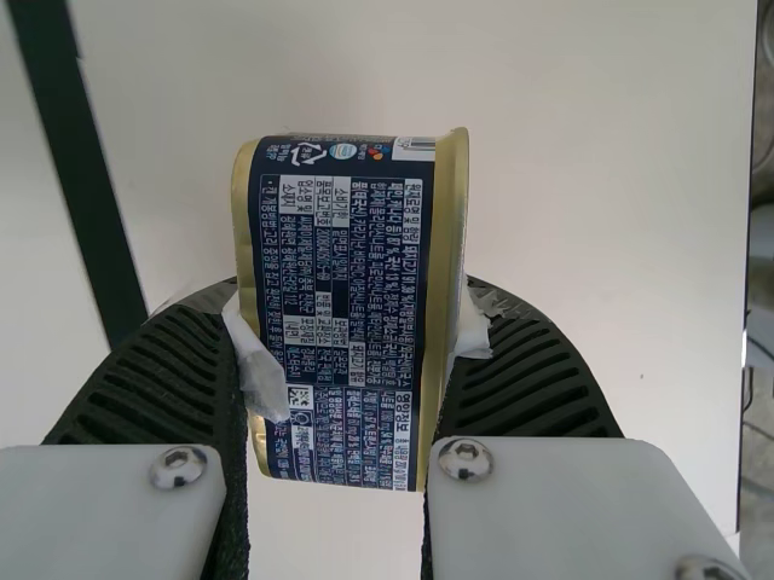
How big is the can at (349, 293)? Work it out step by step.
Physical size ≈ 7.8 cm
Opposite edges: (349, 135), (349, 485)
Apparent size = 485 − 135 = 350 px
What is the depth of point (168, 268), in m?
0.195
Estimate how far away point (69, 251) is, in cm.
18.5
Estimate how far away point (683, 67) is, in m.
0.221
